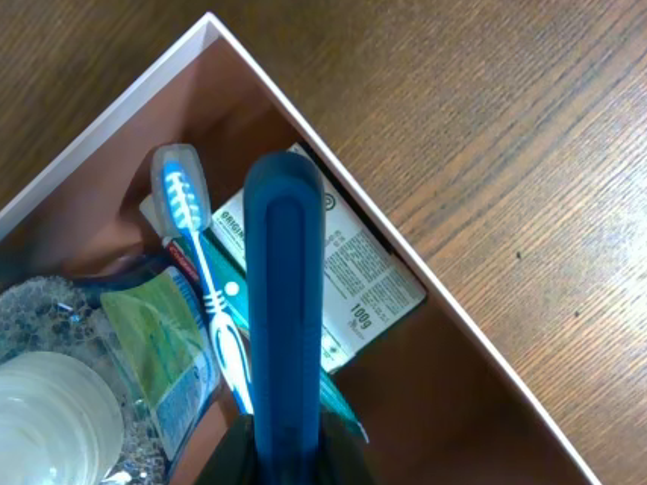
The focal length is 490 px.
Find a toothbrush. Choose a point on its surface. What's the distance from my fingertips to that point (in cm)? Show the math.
Where the fingertips would meet: at (288, 438), depth ~ 9.5 cm
Toothbrush: at (181, 200), depth ~ 19.5 cm
Ahead = object depth - fingertip depth = 19.5 - 9.5 = 10.0 cm
Right of the fingertips ~ -4.3 cm
Down from the fingertips ~ -5.9 cm
Distance = sqrt(ahead**2 + right**2 + down**2) = sqrt(10.0**2 + (-4.3)**2 + (-5.9)**2) = 12.4 cm
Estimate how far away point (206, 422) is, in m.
0.252
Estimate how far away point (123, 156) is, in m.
0.177
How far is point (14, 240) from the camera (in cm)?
17.2
